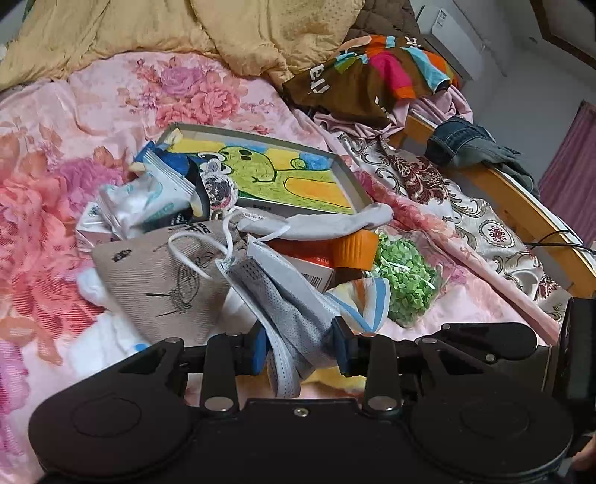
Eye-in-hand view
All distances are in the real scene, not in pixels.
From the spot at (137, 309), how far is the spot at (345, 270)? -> 7.9 inches
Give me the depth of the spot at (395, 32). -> 28.2 inches
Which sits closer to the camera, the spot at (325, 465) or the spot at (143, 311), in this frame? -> The spot at (325, 465)
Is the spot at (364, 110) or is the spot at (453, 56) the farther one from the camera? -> The spot at (453, 56)
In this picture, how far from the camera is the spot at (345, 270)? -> 11.3 inches
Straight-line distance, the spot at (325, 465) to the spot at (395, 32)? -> 44.5 inches
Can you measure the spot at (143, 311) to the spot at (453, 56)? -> 86.6 inches
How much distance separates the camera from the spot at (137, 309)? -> 5.9 inches
